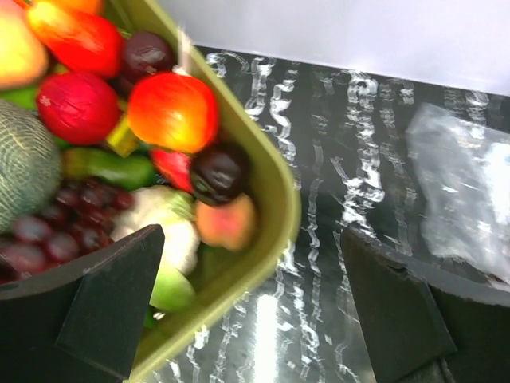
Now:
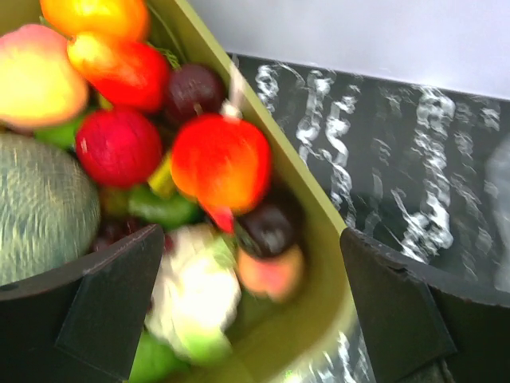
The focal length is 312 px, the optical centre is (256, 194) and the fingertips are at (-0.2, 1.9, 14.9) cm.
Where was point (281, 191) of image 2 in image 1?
[230, 144]
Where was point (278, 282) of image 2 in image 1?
[232, 227]
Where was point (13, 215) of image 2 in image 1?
out of view
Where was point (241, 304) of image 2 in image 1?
[202, 257]
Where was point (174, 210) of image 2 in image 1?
[132, 172]
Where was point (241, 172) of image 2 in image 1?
[191, 118]
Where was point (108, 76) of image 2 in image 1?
[66, 40]
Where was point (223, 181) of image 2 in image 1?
[176, 124]
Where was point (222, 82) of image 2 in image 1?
[172, 49]
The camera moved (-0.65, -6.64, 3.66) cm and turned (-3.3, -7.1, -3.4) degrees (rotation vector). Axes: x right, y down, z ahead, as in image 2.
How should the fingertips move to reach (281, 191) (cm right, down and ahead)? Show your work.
Match in image 1: (230, 144)
Lens distortion: small
Corrected for the turn = (230, 144) rotated by (3.3, 7.1, 3.4) degrees = (272, 125)
Disparity in y = 125 − 191 = -66 px
Pixels from centre = 125 − 194 = -69 px
Depth = (focal length × move down − pixels from centre × move ahead) ÷ disparity = (312 × (-6.64) − (-69) × 3.66) ÷ (-66) = (-2071.68 − (-252.54)) ÷ (-66) = -1819.14 ÷ (-66) = 27.6 cm
Right of the camera = (x − centre x) × depth ÷ focal length = (281 − 256) × 27.6 ÷ 312 = 2.2 cm
Down from the camera = (y − centre y) × depth ÷ focal length = (191 − 194) × 27.6 ÷ 312 = -0.3 cm
Offset = (right, down, depth) − fingertips = (2.2, -0.3, 27.6) − (-0.2, 1.9, 14.9) = (2.4, -2.2, 12.7) cm
Between the fingers? no
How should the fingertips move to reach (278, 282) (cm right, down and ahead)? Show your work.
Match in image 1: (232, 227)
Lens distortion: small
Corrected for the turn = (232, 227) rotated by (3.3, 7.1, 3.4) degrees = (269, 209)
Disparity in y = 209 − 282 = -73 px
Pixels from centre = 209 − 194 = 15 px
Depth = (focal length × move down − pixels from centre × move ahead) ÷ disparity = (312 × (-6.64) − 15 × 3.66) ÷ (-73) = (-2071.68 − 54.9) ÷ (-73) = -2126.58 ÷ (-73) = 29.1 cm
Right of the camera = (x − centre x) × depth ÷ focal length = (278 − 256) × 29.1 ÷ 312 = 2.1 cm
Down from the camera = (y − centre y) × depth ÷ focal length = (282 − 194) × 29.1 ÷ 312 = 8.2 cm
Offset = (right, down, depth) − fingertips = (2.1, 8.2, 29.1) − (-0.2, 1.9, 14.9) = (2.3, 6.3, 14.2) cm
Between the fingers? no
